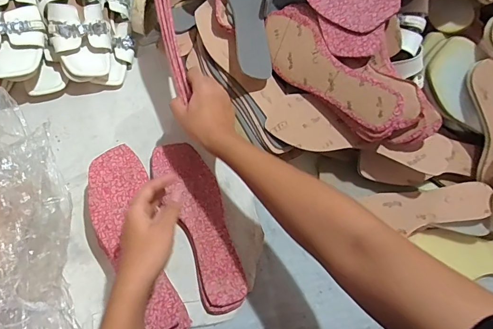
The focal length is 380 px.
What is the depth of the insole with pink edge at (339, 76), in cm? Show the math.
Opposite edges: (268, 17), (413, 122)
Physical size ≈ 25.7 cm
Size in the image = √((413 - 268)² + (122 - 17)²) = 179 px
Depth = focal length · physical size / size in the image = 380 · 25.7 / 179 = 54.6 cm
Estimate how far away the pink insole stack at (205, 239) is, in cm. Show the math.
Opposite edges: (170, 144), (236, 309)
Physical size ≈ 26.2 cm
Size in the image = √((236 - 170)² + (309 - 144)²) = 178 px
Depth = focal length · physical size / size in the image = 380 · 26.2 / 178 = 55.9 cm
